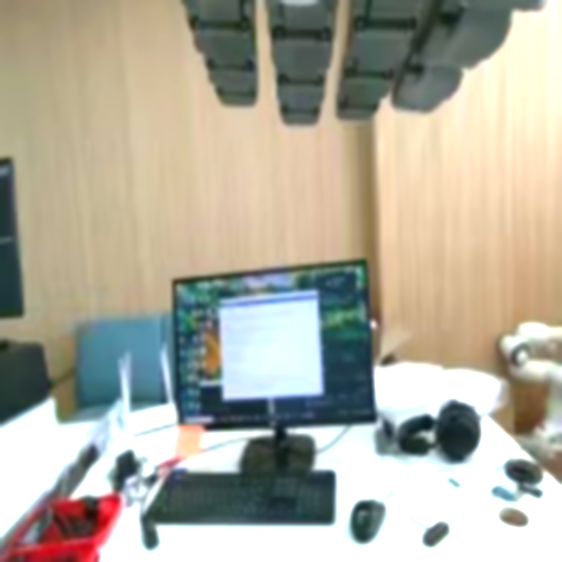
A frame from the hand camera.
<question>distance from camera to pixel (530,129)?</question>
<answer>I'd estimate 2.65 metres.</answer>
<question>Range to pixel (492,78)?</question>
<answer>That's 2.61 metres.</answer>
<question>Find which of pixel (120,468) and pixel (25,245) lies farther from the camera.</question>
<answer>Pixel (25,245) lies farther out.</answer>
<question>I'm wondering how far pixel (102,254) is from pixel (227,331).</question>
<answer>I get 2.04 metres.</answer>
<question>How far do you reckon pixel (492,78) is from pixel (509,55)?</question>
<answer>The distance is about 0.17 metres.</answer>
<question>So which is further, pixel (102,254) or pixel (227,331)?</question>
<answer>Pixel (102,254), by depth.</answer>
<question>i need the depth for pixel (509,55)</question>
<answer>2.61 metres or so.</answer>
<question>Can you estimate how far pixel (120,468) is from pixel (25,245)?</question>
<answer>About 2.27 metres.</answer>
